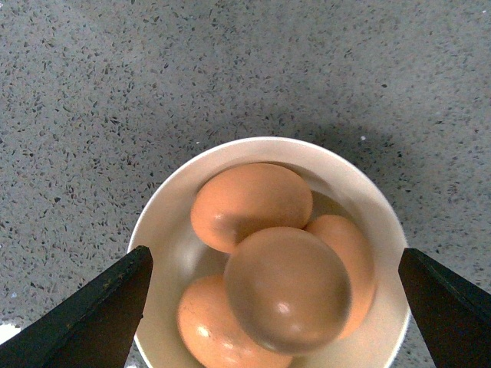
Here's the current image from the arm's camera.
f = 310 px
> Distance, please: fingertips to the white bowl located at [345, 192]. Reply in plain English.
Around 5.6 centimeters to the white bowl located at [345, 192].
